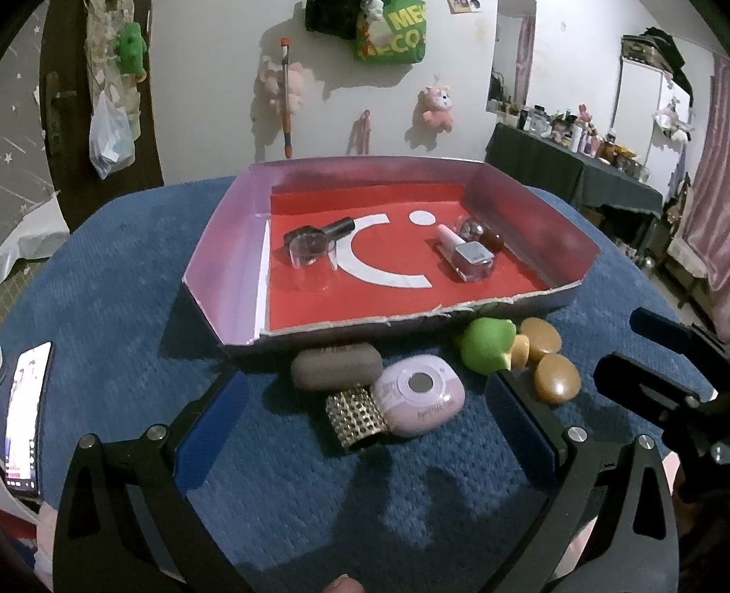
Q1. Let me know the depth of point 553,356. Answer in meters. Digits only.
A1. 0.173

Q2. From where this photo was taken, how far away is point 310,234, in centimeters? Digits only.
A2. 26.6

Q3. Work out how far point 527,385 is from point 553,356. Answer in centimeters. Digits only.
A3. 2.9

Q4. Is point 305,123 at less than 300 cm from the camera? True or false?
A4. true

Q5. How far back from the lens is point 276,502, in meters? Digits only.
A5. 0.117

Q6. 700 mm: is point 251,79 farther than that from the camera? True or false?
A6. true

